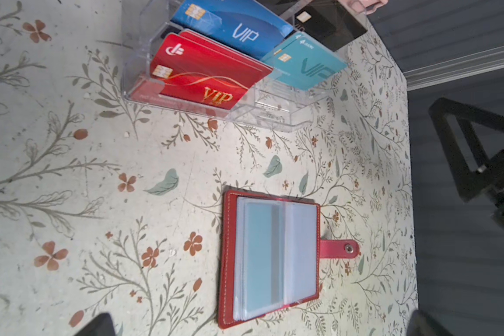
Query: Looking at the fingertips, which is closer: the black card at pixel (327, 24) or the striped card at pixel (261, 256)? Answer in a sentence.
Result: I'd say the striped card.
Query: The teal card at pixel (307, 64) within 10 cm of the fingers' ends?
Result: no
